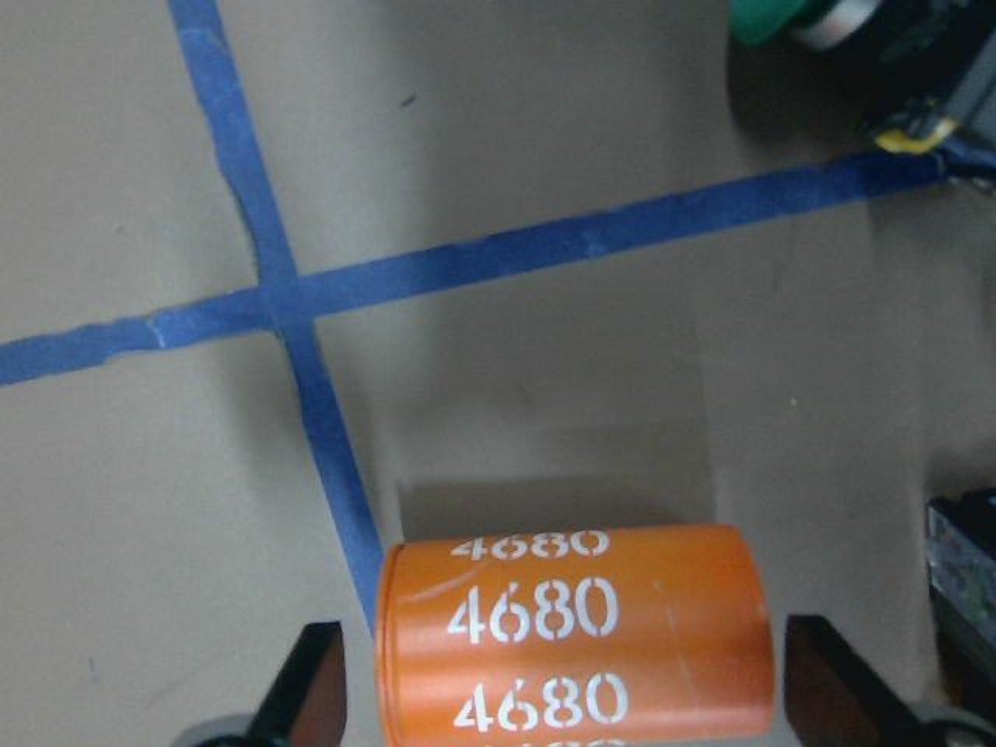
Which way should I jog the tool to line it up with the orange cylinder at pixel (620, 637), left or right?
Right.
